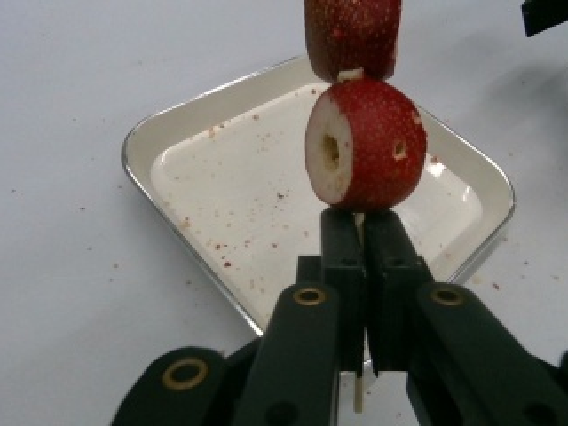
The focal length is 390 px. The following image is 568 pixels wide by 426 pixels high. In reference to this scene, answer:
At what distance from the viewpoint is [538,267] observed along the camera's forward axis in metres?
0.18

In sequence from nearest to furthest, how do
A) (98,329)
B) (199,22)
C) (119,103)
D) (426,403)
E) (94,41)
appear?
(426,403)
(98,329)
(119,103)
(94,41)
(199,22)

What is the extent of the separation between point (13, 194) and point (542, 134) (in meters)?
0.30

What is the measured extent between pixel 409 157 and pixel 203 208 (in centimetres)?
12.4

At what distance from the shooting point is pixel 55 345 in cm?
14.5

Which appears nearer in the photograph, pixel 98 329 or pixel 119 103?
pixel 98 329

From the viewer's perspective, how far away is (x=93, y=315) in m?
0.15

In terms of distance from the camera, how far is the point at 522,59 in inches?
11.63

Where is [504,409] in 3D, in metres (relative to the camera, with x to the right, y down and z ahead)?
(0.026, 0.023, 0.043)

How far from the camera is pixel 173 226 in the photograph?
0.16 m

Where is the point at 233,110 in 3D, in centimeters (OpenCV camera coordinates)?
(-2.8, -5.7, 21.7)

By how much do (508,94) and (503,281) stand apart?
6.30 inches

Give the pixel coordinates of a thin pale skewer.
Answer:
(357, 402)

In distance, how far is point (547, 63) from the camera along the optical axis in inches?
11.69

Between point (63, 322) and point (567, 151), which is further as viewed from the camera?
point (567, 151)

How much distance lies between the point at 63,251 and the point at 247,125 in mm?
109

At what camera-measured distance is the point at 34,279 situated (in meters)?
0.16

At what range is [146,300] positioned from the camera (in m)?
0.16
